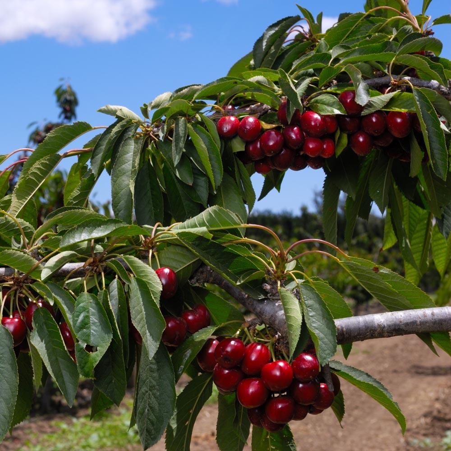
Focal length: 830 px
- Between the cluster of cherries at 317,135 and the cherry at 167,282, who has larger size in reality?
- the cluster of cherries
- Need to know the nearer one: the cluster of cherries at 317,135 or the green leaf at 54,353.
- the green leaf
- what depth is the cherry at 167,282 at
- 68.9 cm
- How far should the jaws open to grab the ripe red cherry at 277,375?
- 2.4 cm
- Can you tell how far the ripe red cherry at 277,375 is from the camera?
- 65.7 cm
